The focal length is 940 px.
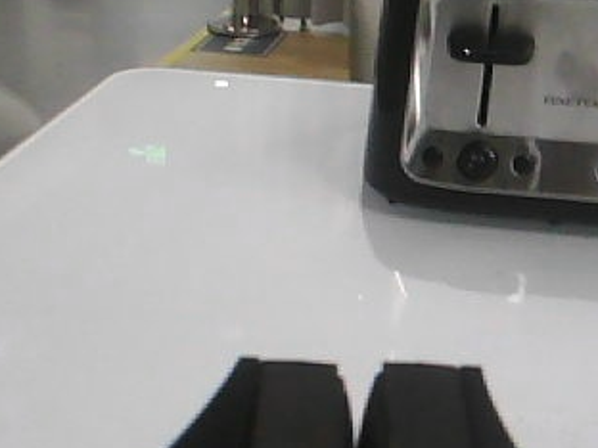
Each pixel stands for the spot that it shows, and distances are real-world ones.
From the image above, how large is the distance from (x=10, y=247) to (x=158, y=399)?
0.635ft

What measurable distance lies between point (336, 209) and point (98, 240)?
0.529ft

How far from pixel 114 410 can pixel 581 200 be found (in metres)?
0.335

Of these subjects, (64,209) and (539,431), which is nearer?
(539,431)

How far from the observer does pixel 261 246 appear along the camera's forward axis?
601 millimetres

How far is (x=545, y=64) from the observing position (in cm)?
58.7

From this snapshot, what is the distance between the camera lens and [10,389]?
45.6 cm

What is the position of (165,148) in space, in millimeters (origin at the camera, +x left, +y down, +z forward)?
(106, -61, 759)

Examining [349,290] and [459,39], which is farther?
[459,39]

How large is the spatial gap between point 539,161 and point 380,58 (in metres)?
0.125

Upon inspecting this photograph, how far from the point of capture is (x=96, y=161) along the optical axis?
72.5 centimetres

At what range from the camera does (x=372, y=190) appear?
686mm

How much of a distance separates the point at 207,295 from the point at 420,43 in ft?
0.688

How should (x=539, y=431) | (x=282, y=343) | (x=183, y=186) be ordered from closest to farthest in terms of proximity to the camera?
1. (x=539, y=431)
2. (x=282, y=343)
3. (x=183, y=186)

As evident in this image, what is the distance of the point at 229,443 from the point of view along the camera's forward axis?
96 mm

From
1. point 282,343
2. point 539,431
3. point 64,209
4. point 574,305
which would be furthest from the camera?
point 64,209

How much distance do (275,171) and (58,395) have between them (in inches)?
12.10

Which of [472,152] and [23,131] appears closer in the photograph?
[472,152]

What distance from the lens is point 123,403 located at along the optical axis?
44.7 cm

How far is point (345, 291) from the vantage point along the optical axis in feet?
1.789

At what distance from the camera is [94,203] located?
2.149 feet

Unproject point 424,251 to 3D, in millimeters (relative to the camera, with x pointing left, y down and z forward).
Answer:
(-80, 18, 597)

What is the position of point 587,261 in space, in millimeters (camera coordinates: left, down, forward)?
(-184, 24, 590)
